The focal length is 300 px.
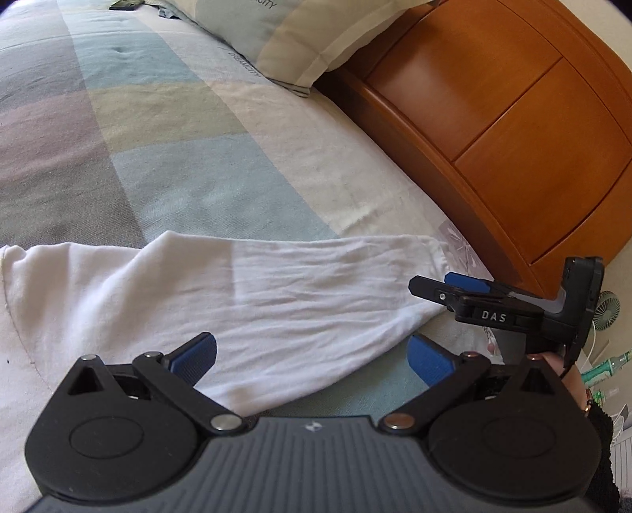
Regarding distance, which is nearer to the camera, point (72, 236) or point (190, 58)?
point (72, 236)

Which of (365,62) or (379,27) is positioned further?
(365,62)

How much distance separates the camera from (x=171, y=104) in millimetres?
276

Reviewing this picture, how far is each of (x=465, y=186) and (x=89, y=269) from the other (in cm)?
57.2

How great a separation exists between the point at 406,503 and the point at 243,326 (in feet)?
0.53

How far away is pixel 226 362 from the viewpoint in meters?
0.16

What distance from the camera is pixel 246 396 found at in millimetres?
153

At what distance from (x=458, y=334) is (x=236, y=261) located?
0.880ft

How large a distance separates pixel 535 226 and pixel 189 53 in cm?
70.4

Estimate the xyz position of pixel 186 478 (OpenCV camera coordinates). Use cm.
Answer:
(-2.4, 4.0, 4.1)

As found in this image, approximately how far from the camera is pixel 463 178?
1.624 ft

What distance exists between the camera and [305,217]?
0.29 m

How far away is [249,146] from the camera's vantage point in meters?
0.31

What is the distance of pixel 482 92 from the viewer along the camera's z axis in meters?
0.42

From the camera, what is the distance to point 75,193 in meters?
0.16

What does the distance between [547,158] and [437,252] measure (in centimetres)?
32.9

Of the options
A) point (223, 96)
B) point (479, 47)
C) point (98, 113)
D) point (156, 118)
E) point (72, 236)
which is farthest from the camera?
point (479, 47)

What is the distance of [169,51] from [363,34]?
0.33m

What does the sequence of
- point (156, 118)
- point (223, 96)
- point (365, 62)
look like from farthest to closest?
point (365, 62) → point (223, 96) → point (156, 118)

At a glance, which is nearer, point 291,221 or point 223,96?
point 291,221

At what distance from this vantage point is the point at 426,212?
1.546ft

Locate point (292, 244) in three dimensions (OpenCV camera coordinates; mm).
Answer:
(-18, -19, 254)

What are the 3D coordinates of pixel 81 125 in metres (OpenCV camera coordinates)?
(-0.217, -0.133, 0.189)
